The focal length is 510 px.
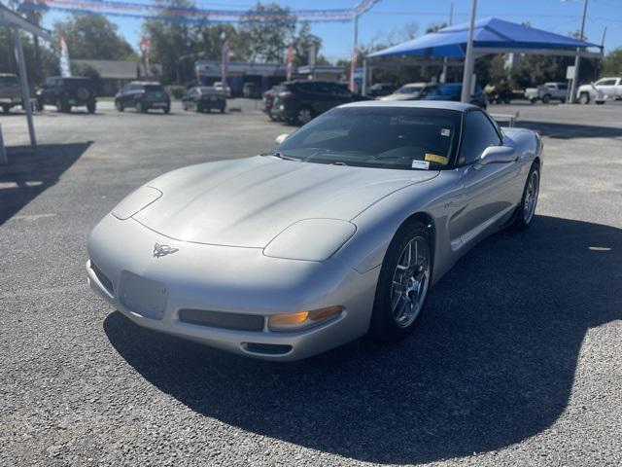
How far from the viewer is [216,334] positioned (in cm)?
238

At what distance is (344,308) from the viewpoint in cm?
248

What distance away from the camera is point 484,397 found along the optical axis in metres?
2.53

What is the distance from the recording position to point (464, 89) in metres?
17.6

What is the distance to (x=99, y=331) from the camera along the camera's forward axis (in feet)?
10.3

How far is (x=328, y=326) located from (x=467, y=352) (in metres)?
1.01

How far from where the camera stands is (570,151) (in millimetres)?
12242

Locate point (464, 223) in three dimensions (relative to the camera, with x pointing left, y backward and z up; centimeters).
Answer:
(-111, -371, 7)

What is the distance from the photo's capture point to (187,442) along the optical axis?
2184mm

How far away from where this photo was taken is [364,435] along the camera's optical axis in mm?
2242

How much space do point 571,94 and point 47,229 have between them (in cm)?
4559

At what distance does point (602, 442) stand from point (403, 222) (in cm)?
138

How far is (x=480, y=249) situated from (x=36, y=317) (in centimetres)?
372

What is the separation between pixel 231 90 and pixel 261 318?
197ft

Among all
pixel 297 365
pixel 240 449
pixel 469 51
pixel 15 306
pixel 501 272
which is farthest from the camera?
pixel 469 51

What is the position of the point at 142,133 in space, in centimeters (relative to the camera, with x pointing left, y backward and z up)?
(539, -1645, 319)

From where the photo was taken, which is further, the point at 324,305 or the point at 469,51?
the point at 469,51

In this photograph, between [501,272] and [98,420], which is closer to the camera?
[98,420]

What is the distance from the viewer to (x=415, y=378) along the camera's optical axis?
2.68 metres

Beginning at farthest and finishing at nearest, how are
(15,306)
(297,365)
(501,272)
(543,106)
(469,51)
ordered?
(543,106)
(469,51)
(501,272)
(15,306)
(297,365)

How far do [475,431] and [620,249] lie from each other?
3506mm

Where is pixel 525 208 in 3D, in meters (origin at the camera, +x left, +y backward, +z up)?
(-2.23, -5.36, 0.26)

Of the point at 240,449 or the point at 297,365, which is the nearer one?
the point at 240,449
